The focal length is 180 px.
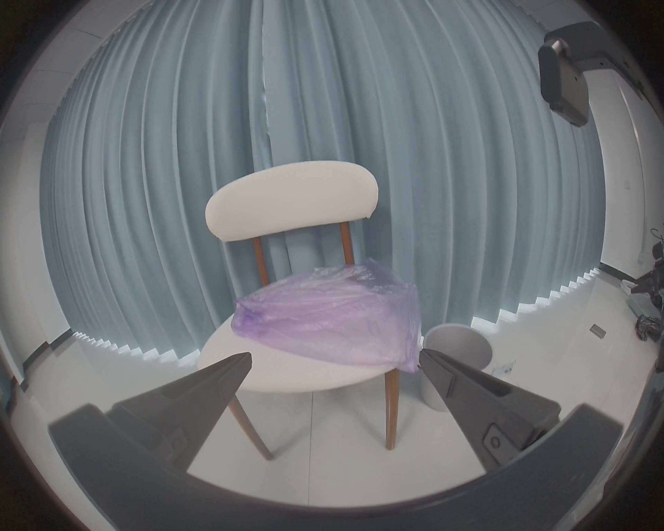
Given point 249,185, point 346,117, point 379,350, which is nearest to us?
point 379,350

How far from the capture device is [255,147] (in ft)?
1.57

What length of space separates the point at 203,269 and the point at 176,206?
280 mm

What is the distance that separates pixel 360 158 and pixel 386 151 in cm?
10.9

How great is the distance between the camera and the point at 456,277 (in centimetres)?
67.6

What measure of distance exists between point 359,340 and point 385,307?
0.09 meters

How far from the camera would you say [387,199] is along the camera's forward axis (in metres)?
0.56

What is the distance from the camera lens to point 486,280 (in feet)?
2.25

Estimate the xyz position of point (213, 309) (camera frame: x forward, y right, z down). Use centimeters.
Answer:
(64.3, -48.6, 17.9)

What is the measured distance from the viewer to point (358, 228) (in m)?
0.58

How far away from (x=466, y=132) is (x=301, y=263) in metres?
0.81

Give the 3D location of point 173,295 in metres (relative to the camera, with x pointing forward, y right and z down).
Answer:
(0.634, -0.708, 0.130)

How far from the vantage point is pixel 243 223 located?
0.45 m

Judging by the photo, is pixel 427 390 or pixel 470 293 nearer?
pixel 427 390

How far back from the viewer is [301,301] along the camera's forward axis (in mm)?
365

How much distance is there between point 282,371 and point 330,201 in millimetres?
398

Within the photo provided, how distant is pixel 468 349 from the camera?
0.48 metres

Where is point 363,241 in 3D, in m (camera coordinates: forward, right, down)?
(0.616, 0.112, -0.087)

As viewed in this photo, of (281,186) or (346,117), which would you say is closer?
(281,186)

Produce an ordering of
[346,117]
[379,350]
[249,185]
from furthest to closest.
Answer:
[346,117] → [249,185] → [379,350]

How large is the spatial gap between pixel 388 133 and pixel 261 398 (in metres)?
1.07

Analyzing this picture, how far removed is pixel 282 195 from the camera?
440 mm

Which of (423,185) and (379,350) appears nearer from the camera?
(379,350)
